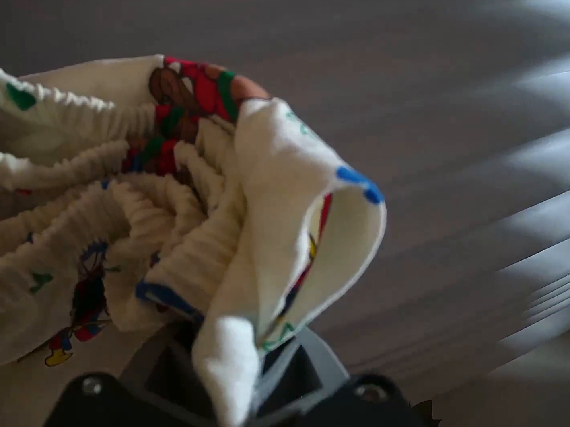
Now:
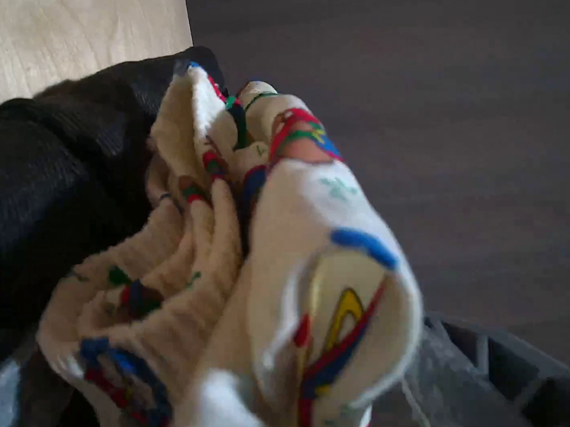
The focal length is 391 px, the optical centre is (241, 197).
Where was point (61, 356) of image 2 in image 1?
moved
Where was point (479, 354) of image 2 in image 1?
on the gripper
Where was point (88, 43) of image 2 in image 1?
out of view
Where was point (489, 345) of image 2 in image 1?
on the gripper
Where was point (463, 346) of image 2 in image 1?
on the gripper
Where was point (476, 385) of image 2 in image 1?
on the gripper
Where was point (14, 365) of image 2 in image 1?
on the gripper
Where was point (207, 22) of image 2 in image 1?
out of view
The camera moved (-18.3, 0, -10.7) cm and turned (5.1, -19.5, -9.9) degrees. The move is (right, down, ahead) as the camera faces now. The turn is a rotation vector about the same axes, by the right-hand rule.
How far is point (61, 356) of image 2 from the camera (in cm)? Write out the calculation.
In image 1: it moved, so can't triangulate
Depth by eye: about 7.8 cm
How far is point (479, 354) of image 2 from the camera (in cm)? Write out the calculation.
In image 1: it moves with the camera, so can't triangulate
Depth by eye: about 7.5 cm
